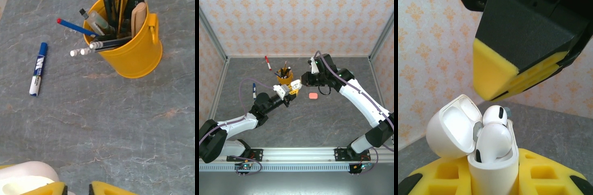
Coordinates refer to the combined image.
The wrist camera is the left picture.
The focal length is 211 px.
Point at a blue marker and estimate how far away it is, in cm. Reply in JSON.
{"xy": [38, 69], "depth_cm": 48.4}
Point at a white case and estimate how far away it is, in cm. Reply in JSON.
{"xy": [5, 191], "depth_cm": 10.5}
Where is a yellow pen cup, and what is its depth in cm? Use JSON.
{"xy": [132, 45], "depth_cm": 28.0}
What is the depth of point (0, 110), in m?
0.549
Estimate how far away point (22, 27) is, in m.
0.571
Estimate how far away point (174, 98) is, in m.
0.338
